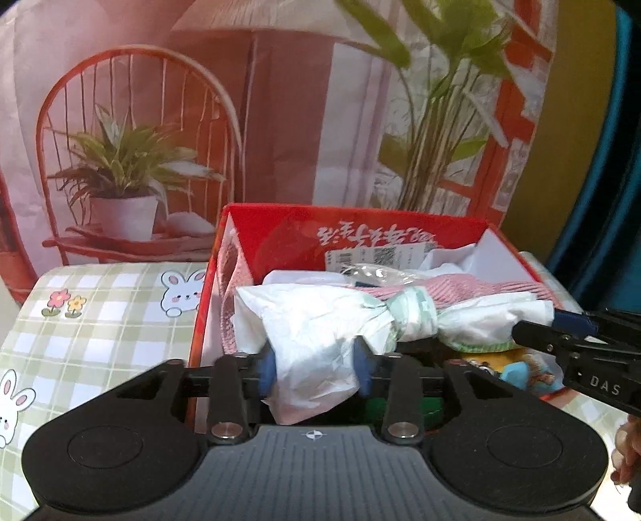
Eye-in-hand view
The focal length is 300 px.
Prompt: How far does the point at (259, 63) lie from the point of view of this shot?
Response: 12.8 inches.

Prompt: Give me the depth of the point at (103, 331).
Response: Depth: 11.2 inches.

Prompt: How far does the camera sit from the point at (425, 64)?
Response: I'd estimate 13.3 inches.

